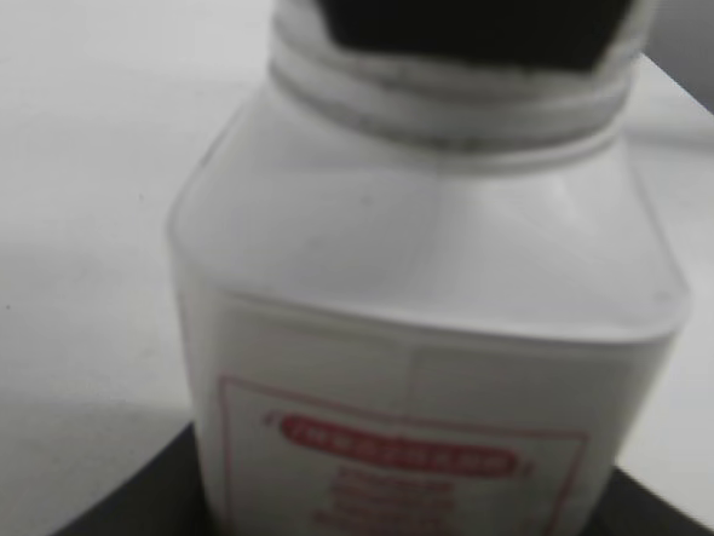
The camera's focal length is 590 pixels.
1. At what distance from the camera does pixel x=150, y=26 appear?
372 millimetres
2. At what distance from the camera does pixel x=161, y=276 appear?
180 millimetres
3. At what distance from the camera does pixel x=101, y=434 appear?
131 millimetres
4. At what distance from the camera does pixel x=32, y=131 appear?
242 millimetres
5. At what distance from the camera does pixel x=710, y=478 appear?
144 millimetres
